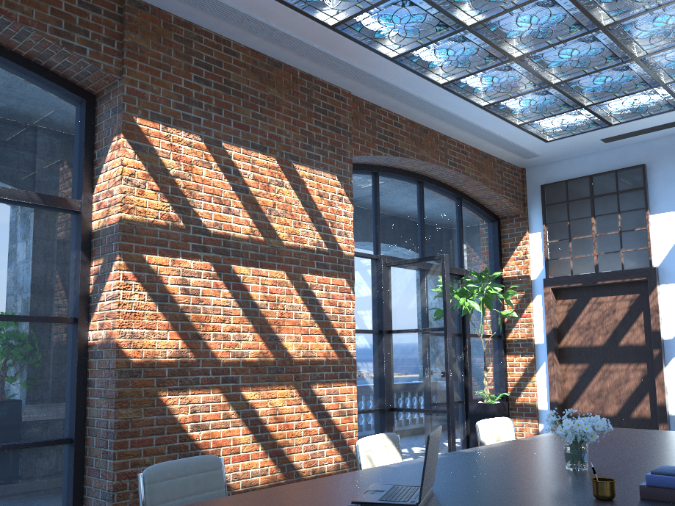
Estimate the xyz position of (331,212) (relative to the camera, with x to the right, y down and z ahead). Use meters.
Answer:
(-0.05, -0.37, 6.03)

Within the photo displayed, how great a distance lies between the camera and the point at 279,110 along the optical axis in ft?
18.7

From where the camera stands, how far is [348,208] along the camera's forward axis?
6215mm

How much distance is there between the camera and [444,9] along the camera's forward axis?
16.5 feet

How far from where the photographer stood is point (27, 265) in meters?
4.40

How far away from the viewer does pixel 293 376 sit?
542cm

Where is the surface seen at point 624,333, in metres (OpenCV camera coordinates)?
(3.53, 0.99, 8.01)

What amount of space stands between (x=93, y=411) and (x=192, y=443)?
726 mm

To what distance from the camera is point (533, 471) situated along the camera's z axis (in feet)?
10.7

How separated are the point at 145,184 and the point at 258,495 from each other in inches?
103

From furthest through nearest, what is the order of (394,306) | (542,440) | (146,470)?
(394,306) → (542,440) → (146,470)

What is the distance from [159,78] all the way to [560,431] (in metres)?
3.62

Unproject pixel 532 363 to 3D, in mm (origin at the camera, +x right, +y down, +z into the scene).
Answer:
(2600, 1468, 8640)

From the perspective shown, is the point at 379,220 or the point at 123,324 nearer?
the point at 123,324

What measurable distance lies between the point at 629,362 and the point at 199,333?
560 cm

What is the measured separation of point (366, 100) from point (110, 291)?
3.43 m

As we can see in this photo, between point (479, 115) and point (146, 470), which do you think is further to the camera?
point (479, 115)

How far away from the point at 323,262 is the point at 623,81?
11.2 feet

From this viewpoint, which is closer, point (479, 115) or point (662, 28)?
point (662, 28)

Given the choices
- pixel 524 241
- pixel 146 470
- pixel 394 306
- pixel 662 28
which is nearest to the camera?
pixel 146 470

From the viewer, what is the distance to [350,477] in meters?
3.14

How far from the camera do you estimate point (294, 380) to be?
17.8ft

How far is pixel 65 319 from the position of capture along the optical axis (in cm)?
450
